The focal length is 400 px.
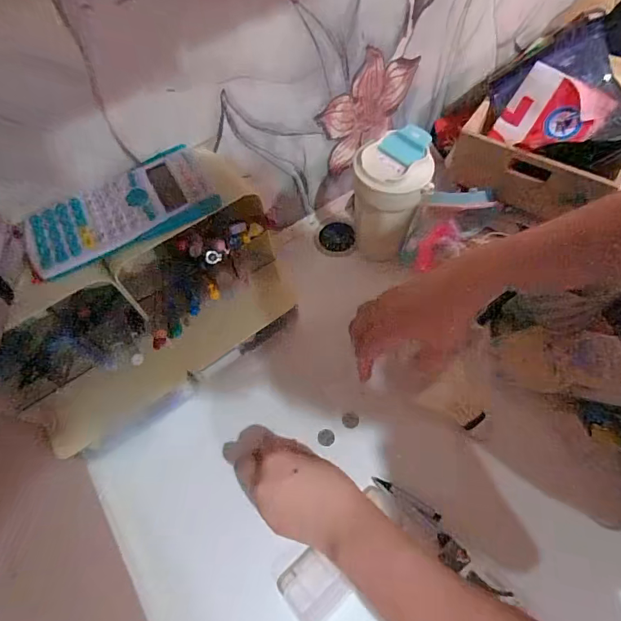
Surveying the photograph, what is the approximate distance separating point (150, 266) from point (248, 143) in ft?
0.63

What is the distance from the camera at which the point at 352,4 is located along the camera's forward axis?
39.6 centimetres

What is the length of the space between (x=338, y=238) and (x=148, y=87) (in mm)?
309

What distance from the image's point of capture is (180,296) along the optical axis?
36.0cm

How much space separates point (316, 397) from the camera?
46.9 centimetres

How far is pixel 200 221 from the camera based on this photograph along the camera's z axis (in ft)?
1.10

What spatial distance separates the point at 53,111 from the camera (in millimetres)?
319

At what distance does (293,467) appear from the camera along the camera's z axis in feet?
1.16

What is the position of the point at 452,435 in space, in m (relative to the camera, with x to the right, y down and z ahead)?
(0.159, 0.139, 0.445)

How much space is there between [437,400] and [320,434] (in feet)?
0.47

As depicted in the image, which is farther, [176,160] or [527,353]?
[527,353]

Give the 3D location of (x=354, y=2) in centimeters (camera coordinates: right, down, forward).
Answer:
(4.3, -30.5, 39.6)

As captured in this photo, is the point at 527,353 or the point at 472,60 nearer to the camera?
the point at 527,353

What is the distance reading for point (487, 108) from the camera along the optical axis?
0.53 metres

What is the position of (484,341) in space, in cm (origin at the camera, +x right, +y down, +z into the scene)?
(20.9, 3.8, 47.9)

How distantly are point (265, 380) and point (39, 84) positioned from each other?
338mm

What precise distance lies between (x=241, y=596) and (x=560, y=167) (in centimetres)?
59.4

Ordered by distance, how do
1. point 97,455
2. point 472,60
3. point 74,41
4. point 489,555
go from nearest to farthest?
point 74,41
point 489,555
point 97,455
point 472,60

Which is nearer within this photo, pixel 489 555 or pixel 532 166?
pixel 489 555

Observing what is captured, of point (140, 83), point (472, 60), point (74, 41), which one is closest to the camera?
point (74, 41)

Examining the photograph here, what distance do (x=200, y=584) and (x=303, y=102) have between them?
1.722 feet

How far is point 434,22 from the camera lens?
482 millimetres

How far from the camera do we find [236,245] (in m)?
0.36
